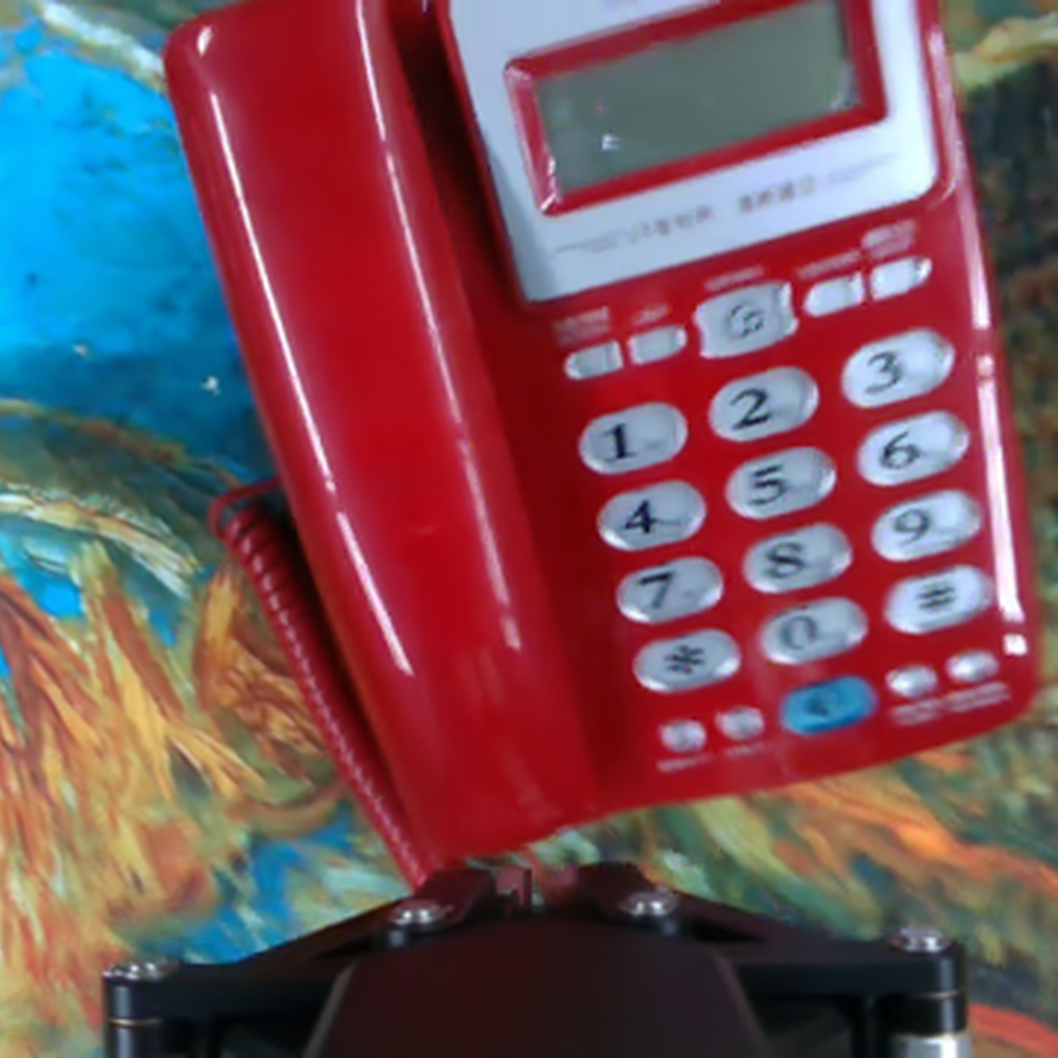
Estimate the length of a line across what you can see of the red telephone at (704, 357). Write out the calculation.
True span: about 16.1 cm
Endpoints: (272, 448), (988, 298)
Span in pixels = sqrt((988 - 272)^2 + (448 - 298)^2) = 732 px
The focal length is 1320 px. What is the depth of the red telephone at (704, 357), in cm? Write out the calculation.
Distance = focal length * true span / span in pixels = 1320 * 16.1 / 732 = 29.0 cm
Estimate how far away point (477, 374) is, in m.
0.28
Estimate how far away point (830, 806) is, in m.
0.35
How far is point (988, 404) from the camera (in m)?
0.30
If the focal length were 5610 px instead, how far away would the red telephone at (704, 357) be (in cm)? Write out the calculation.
Distance = focal length * true span / span in pixels = 5610 * 16.1 / 732 = 123.4 cm
